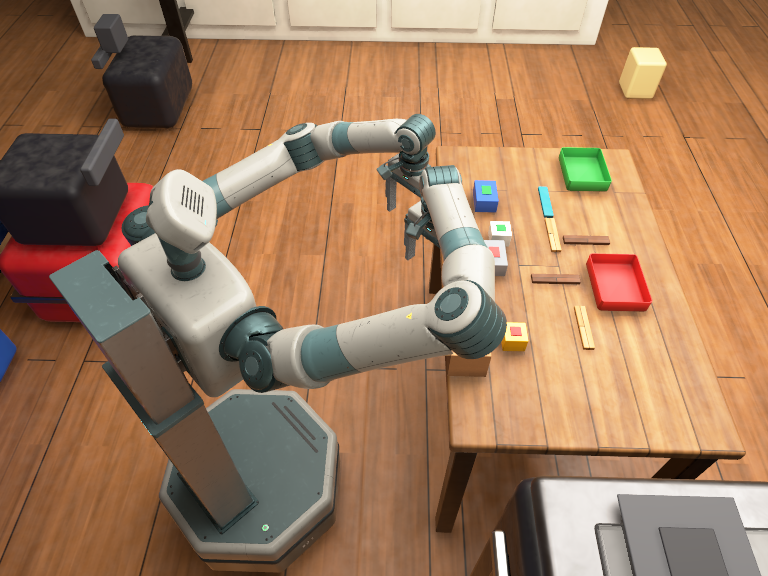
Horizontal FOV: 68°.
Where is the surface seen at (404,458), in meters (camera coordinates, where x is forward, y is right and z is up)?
(2.132, 0.077, -0.640)

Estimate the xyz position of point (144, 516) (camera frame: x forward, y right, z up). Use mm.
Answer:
(1998, -843, -804)

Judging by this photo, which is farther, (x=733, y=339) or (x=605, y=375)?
(x=733, y=339)

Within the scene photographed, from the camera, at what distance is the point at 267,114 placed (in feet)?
11.494

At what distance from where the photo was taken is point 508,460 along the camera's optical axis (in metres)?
2.128

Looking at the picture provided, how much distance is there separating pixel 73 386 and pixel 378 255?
1436 millimetres

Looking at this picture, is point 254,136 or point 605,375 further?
point 254,136

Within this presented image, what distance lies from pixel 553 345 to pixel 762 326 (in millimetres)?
1572

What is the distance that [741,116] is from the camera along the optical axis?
11.482 ft

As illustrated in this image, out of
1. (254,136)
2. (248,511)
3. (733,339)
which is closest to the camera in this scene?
(248,511)

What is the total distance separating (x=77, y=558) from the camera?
191.2 centimetres

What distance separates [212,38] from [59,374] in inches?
108.15

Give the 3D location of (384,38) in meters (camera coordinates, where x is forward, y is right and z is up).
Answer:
(4.031, 0.004, 1.771)

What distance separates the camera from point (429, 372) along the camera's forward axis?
236.4 cm

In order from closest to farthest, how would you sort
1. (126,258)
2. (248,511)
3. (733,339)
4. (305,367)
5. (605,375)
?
(305,367)
(126,258)
(605,375)
(248,511)
(733,339)

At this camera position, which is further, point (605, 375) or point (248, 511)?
point (248, 511)

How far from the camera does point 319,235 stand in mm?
2857

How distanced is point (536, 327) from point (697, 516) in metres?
0.618

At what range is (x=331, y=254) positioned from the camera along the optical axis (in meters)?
2.777

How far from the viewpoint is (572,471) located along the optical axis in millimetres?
2102

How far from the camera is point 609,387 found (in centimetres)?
144.4

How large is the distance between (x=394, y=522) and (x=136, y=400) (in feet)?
3.614

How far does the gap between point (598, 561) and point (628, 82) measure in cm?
329.7
